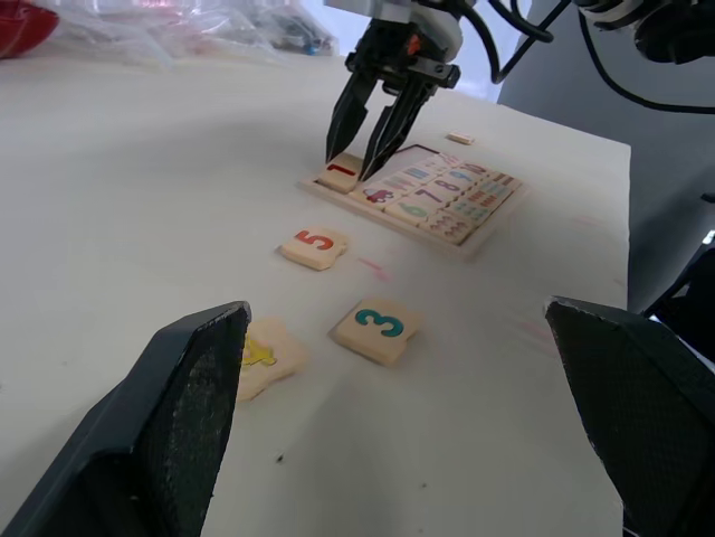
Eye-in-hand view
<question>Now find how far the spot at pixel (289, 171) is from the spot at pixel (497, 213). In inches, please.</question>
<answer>6.3 inches.</answer>
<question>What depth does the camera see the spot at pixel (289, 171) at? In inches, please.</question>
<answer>12.5 inches.</answer>
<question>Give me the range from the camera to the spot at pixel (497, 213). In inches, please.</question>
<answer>13.1 inches.</answer>
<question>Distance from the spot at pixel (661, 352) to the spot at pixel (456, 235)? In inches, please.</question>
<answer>8.6 inches.</answer>
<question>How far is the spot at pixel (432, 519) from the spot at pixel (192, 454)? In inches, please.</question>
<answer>3.2 inches.</answer>
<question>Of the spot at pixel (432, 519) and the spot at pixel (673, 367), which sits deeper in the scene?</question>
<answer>The spot at pixel (432, 519).</answer>
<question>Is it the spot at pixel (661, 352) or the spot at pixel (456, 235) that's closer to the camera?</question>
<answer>The spot at pixel (661, 352).</answer>
